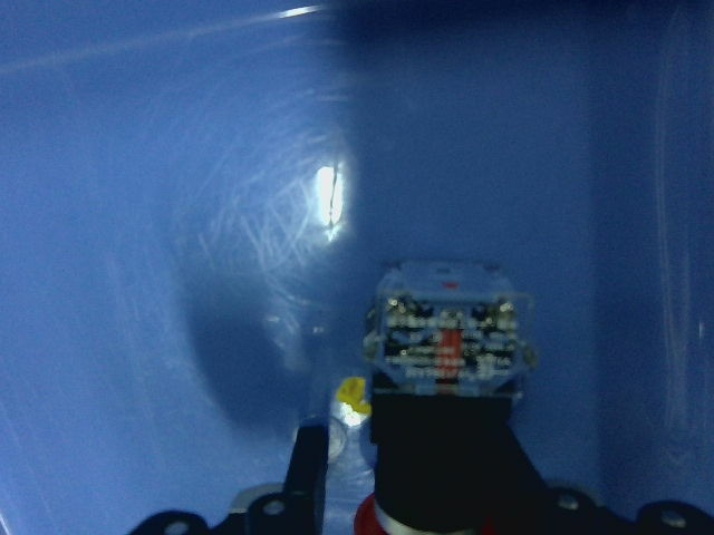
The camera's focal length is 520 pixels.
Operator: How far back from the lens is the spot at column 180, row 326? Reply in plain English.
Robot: Seen from the camera, the spot at column 180, row 326 lies at a depth of 14.8 cm.
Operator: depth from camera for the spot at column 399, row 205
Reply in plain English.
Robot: The picture puts the spot at column 399, row 205 at a depth of 13.2 cm.
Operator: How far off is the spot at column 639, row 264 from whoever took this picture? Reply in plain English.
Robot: Relative to the camera, the spot at column 639, row 264 sits at a depth of 13.5 cm.
